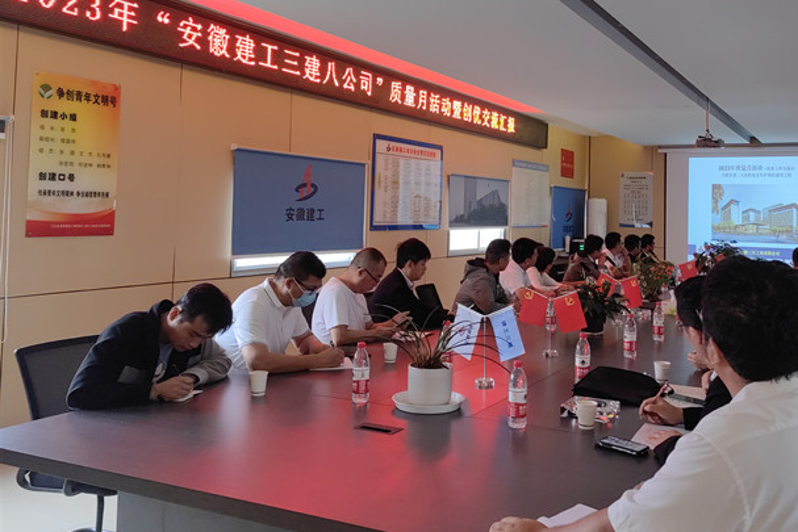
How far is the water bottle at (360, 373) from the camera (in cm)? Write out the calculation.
Opposite edges: (361, 342), (360, 405)
Actual span ~ 25.7 cm
Span in pixels = sqrt((361 - 360)**2 + (405 - 342)**2) = 63 px
Focal length ~ 770 px
Depth = focal length * actual span / span in pixels = 770 * 25.7 / 63 = 314.1 cm
